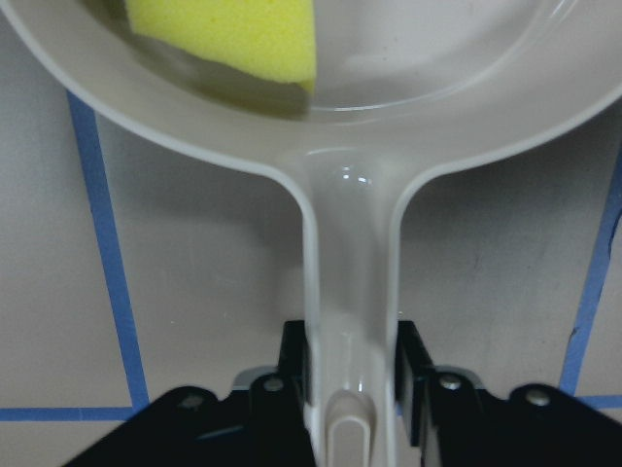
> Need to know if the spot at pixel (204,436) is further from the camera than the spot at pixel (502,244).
nope
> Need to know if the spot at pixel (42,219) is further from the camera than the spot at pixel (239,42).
yep
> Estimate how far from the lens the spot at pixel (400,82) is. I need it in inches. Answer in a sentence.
The spot at pixel (400,82) sits about 7.3 inches away.
